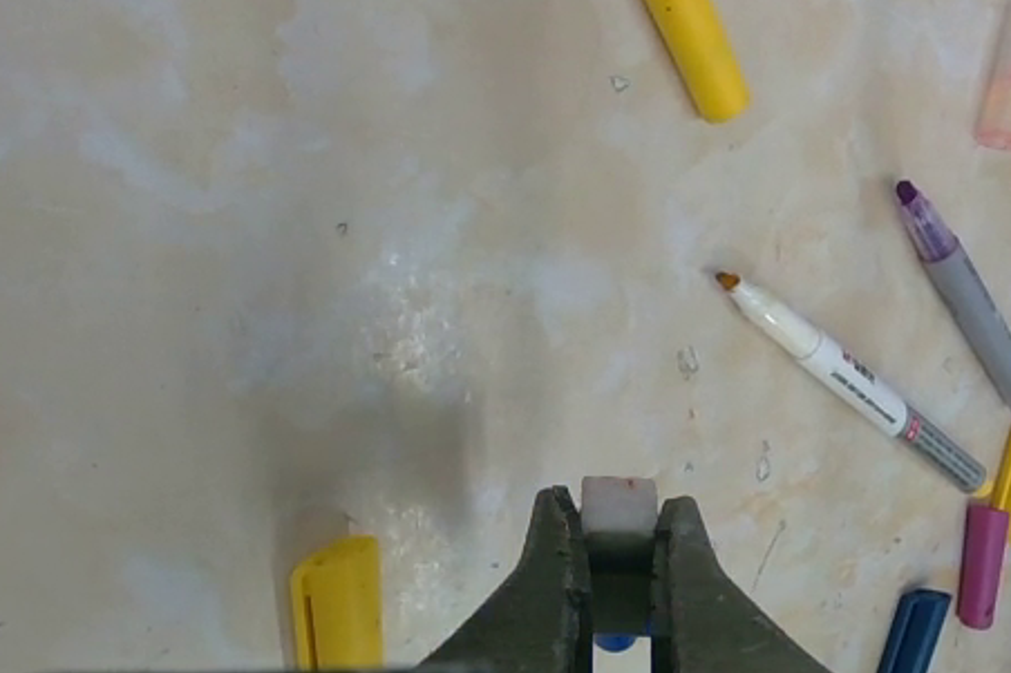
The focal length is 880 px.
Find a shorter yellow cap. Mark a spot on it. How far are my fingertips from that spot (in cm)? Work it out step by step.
Where the fingertips would meet: at (632, 518), depth ≈ 14.9 cm
Shorter yellow cap: at (336, 602), depth ≈ 14.9 cm
Ahead = object depth − fingertip depth = 14.9 − 14.9 = 0.0 cm
Right of the fingertips ≈ -5.0 cm
Down from the fingertips ≈ 1.4 cm
Distance = √(ahead² + right² + down²) = √(0.0² + (-5.0)² + 1.4²) = 5.2 cm
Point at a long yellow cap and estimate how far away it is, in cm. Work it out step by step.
Location: (683, 14)
Opposite edges: (659, 30), (713, 5)
Size in pixels = √((713 − 659)² + (30 − 5)²) = 60 px
Physical size ≈ 1.2 cm
Distance = focal length × physical size / size in pixels = 880 × 1.2 / 60 = 17.6 cm
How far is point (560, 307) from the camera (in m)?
0.18
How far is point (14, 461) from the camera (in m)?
0.12
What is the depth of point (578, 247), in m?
0.18
